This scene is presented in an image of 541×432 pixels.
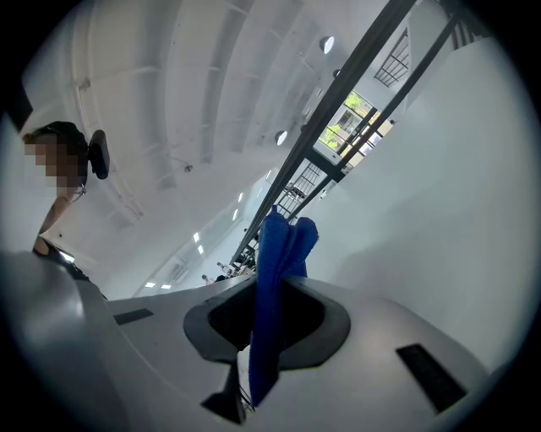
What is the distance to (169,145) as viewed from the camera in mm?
2453

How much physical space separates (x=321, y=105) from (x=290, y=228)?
2.189 feet

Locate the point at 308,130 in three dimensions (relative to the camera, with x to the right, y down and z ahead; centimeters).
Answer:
(18.8, -43.4, 56.7)

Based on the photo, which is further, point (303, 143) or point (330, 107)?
point (303, 143)

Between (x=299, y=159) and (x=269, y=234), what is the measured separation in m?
0.715

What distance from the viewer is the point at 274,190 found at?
0.936m

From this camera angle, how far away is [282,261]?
9.9 centimetres

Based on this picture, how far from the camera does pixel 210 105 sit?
268.4 cm

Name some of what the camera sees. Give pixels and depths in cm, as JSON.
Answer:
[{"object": "cloth", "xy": [276, 271], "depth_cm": 9.6}]

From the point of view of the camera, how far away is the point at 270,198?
1.006 meters

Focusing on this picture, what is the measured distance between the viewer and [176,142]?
2.558m

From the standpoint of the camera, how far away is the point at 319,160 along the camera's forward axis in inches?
23.64

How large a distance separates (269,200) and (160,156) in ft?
10.903

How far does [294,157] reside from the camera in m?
0.704

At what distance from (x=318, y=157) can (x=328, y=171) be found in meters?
0.090

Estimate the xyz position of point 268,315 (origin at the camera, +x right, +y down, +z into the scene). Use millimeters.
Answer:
(-3, 78, 84)
